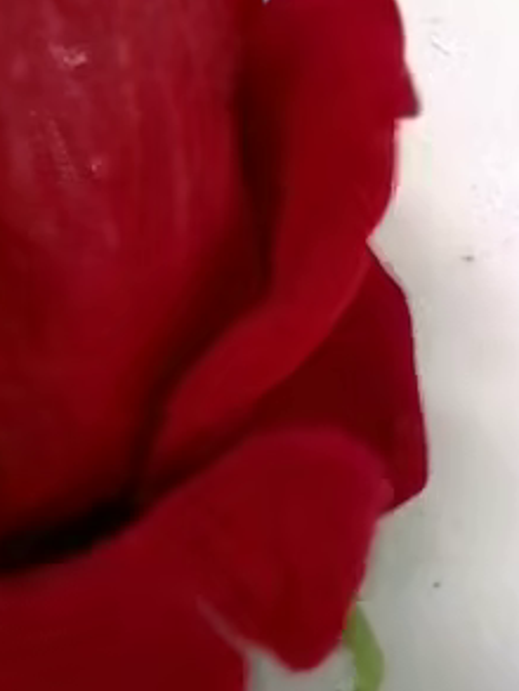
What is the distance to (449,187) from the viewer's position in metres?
0.109

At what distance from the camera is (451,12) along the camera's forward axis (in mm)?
110

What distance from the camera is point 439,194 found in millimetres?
108

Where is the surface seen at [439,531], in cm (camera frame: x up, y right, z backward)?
(-2.1, 2.0, -10.5)

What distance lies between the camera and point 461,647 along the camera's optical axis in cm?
10.5

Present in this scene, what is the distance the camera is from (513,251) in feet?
0.355

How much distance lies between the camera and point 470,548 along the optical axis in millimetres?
105

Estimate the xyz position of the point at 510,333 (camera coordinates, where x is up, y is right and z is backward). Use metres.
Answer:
(0.001, 0.028, -0.108)

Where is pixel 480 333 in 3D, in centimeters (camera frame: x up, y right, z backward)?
(0.1, 2.5, -10.7)

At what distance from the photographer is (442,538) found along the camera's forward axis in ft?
0.346

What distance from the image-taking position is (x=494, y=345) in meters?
0.107

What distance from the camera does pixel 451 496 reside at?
0.347 feet
